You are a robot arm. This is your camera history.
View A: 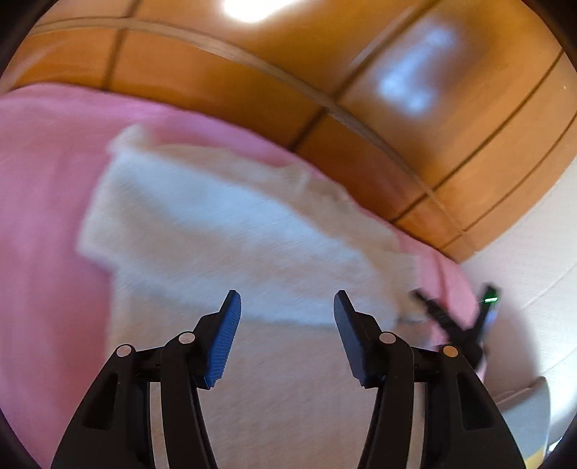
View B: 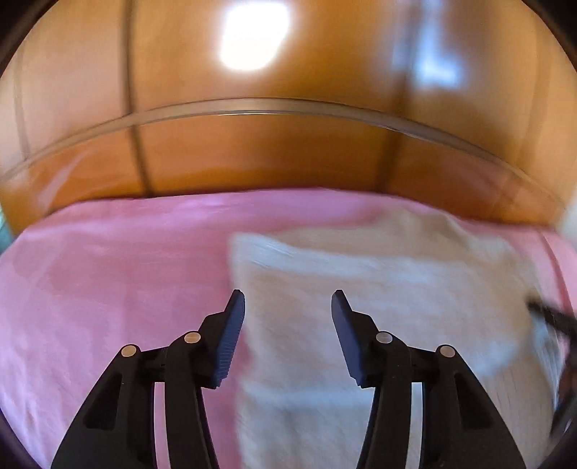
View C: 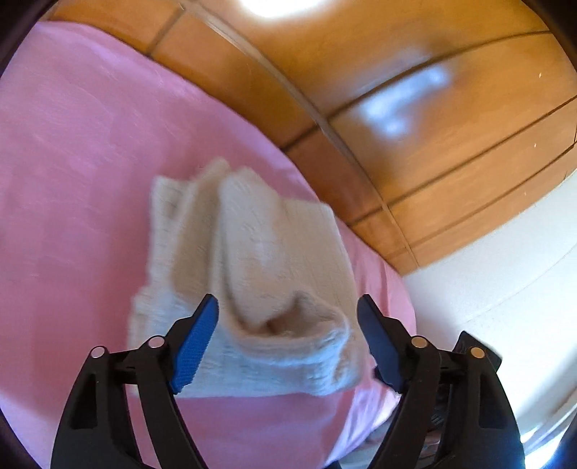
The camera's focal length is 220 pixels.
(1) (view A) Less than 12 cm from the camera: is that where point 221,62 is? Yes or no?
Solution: no
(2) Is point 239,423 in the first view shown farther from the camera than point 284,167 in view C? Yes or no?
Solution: no
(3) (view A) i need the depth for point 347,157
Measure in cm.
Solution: around 44.0 cm
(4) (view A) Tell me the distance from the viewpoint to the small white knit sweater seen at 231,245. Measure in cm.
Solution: around 20.0 cm
